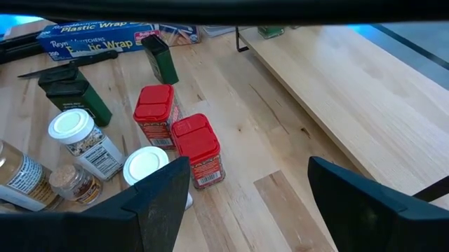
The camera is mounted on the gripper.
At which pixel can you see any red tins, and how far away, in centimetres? [178, 136], 27.0 cm
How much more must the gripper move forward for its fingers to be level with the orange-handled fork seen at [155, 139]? Orange-handled fork not found
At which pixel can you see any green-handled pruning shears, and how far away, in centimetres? Not found
